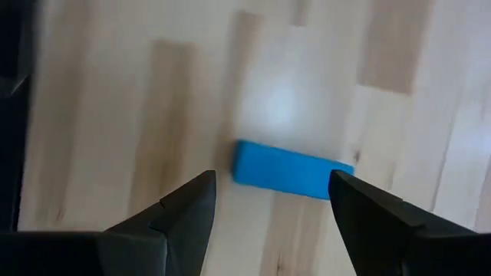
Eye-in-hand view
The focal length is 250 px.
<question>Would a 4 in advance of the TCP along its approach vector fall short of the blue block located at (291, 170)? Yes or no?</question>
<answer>No.</answer>
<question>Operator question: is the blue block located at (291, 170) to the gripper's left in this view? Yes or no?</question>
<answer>No.</answer>
